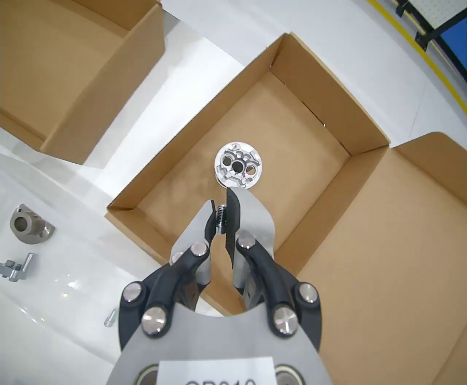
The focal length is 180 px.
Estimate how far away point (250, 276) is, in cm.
8.5
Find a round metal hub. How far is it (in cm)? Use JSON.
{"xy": [238, 170], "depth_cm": 20.8}
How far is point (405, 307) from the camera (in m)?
0.204
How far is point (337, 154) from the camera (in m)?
0.297
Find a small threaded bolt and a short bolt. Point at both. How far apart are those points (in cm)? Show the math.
Small threaded bolt: pixel (220, 219), depth ≈ 12.2 cm
Short bolt: pixel (110, 318), depth ≈ 23.5 cm
Difference in the image plane ≈ 21.9 cm
Depth difference = 23.5 - 12.2 = 11.3 cm
Distance = √(difference in the image plane² + depth difference²) = √(21.9² + 11.3²) = 24.6 cm
